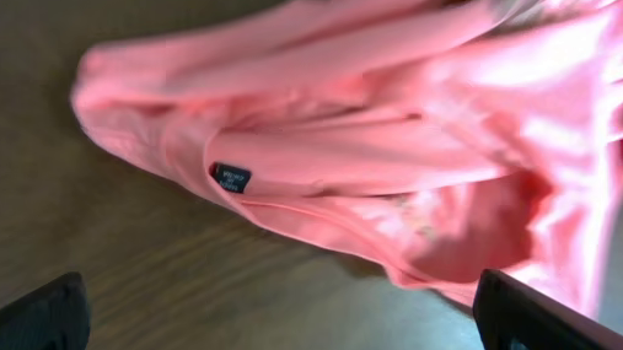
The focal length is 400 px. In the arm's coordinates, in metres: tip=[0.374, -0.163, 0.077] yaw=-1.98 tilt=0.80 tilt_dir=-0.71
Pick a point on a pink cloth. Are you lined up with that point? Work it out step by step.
Pink cloth: pixel (438, 106)
Going straight down, the gripper lands at: (224, 283)
Offset right in the image ≈ 0.112 m
Offset up in the image ≈ 0.094 m
Image right, in the arm's axes = (cos(yaw), sin(yaw)) = (cos(-1.98), sin(-1.98)) = (-0.398, -0.917)
Image up, in the arm's axes = (-sin(yaw), cos(yaw)) = (0.917, -0.398)
Move = offset right × image right + offset up × image up = 0.112 × (-0.398, -0.917) + 0.094 × (0.917, -0.398) = (0.042, -0.140) m
New position = tip + move = (0.374, -0.163) + (0.042, -0.140) = (0.416, -0.303) m
Distance to move = √(0.042² + (-0.140)²) = 0.146 m
Lined up (within 0.02 m)? 0.146 ≥ 0.02, so no
